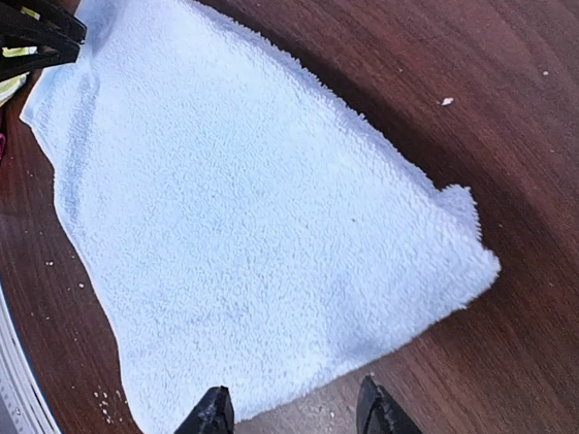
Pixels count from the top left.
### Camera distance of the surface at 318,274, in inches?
5.3

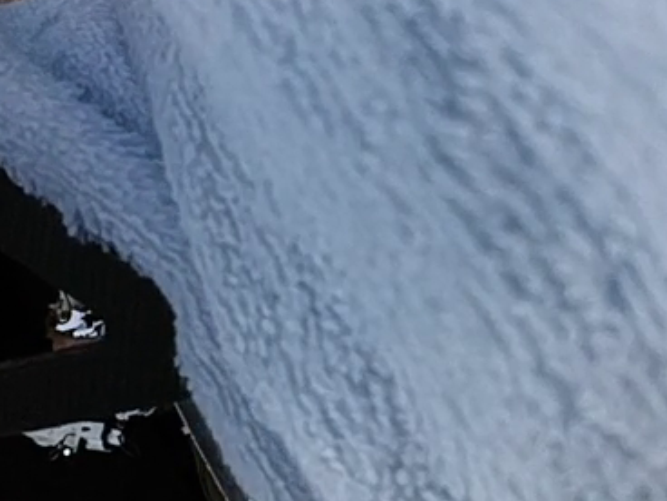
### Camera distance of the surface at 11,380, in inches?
3.3

